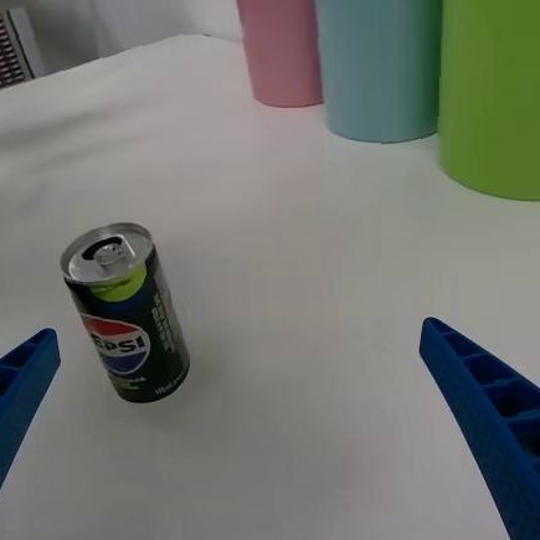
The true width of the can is 5.0 centimeters.
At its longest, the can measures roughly 11.2 centimeters.
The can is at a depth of 26.3 centimeters.
